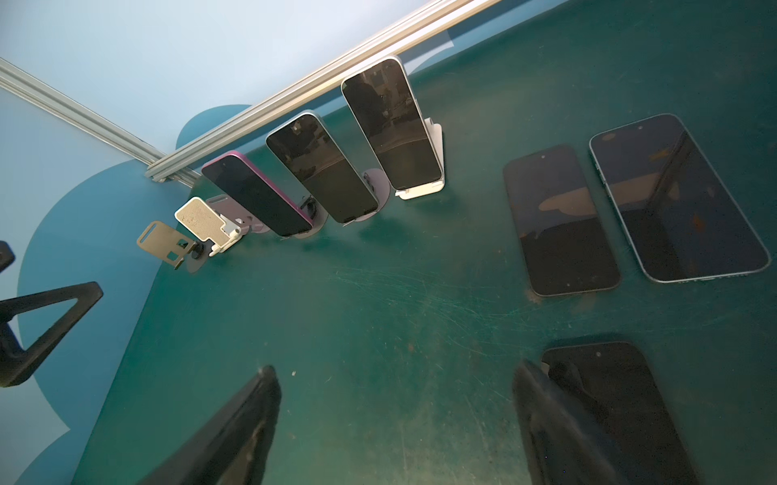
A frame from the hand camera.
> For 'the gripper does not have the dark flat phone seen at [622, 403] on its ___ side' to be accurate in the camera view, which word goes in the blank, left or right?
1: left
2: right
1
> If the dark flat phone seen at [622, 403] were mistakenly moved to exactly where the white phone seen at [393, 125] is, would it shift to the left or right?
1: right
2: left
2
